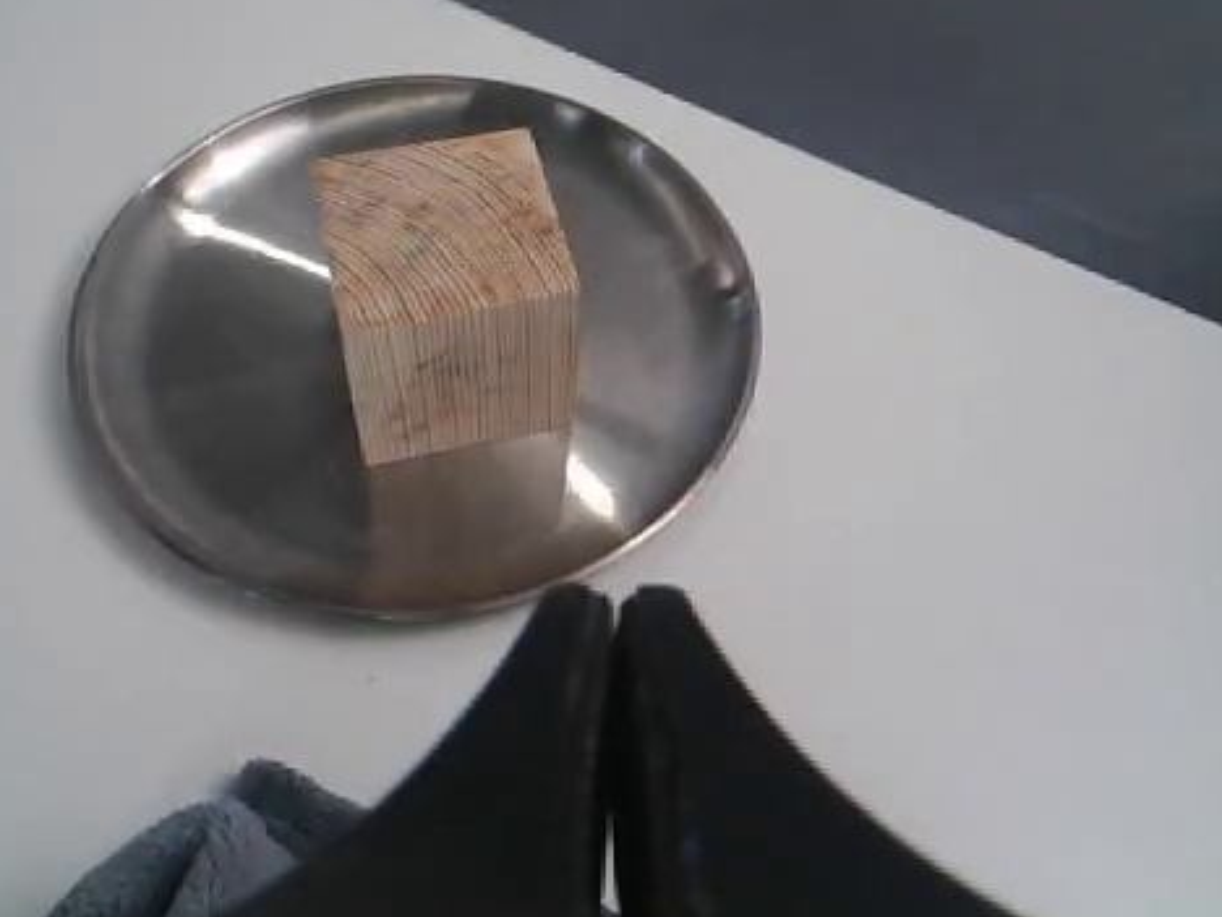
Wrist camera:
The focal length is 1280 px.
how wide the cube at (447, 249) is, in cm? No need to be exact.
8 cm
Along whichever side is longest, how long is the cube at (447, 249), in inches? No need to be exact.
4 in
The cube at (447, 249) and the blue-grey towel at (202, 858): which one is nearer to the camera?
The blue-grey towel
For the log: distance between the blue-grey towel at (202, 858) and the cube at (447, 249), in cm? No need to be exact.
20 cm
